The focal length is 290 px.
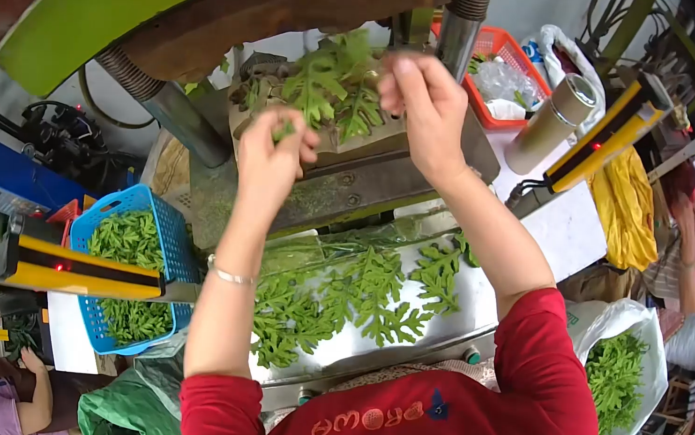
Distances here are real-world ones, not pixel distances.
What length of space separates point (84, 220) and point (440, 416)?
2.624ft

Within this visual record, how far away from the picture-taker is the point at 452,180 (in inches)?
10.03

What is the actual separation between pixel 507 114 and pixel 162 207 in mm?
740

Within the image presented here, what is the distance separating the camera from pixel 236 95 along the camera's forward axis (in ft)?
1.229

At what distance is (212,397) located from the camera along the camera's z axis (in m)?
0.228

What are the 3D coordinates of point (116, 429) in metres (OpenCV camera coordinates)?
(-0.644, 0.600, 0.445)

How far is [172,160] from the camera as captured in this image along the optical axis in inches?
30.58

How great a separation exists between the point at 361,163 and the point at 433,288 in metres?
0.227

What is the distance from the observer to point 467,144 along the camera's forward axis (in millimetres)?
400

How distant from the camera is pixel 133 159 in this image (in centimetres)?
112.1

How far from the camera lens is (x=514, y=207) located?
39.5 cm

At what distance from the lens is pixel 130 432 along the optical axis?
1.570 ft

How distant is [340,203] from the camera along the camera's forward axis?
0.390 meters

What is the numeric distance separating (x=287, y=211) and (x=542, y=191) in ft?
1.195

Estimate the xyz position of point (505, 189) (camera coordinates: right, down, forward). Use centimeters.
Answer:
(30.2, -5.8, 48.8)

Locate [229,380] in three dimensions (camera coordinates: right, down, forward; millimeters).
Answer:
(-119, 168, 246)

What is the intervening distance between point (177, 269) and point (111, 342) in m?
0.290
